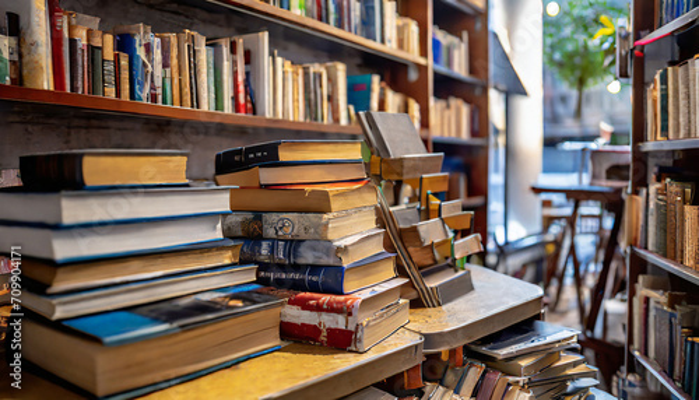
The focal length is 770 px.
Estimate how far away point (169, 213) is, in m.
0.873
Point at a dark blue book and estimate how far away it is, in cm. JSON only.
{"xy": [329, 276], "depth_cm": 95.7}
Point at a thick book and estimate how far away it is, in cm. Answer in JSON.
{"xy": [134, 293], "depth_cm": 83.3}
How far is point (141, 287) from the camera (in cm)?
83.8
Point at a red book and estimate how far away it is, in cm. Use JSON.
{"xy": [346, 316], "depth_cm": 91.9}
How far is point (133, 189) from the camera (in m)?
0.845
